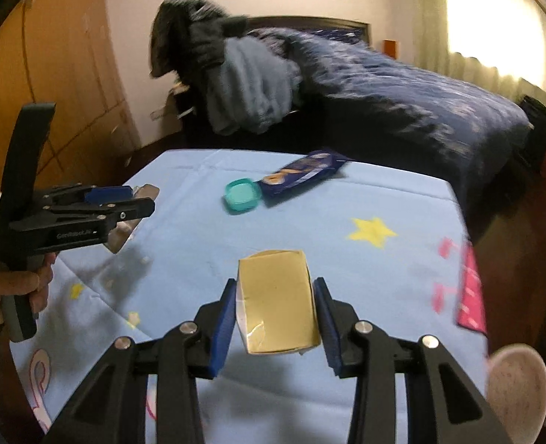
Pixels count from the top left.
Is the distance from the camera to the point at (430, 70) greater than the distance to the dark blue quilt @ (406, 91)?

yes

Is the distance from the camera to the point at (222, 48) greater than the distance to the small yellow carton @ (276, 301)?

yes

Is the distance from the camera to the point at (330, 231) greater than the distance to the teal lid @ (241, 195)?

no

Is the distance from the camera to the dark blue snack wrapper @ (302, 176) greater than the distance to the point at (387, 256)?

yes

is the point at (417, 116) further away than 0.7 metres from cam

no

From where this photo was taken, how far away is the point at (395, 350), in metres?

0.064 metres

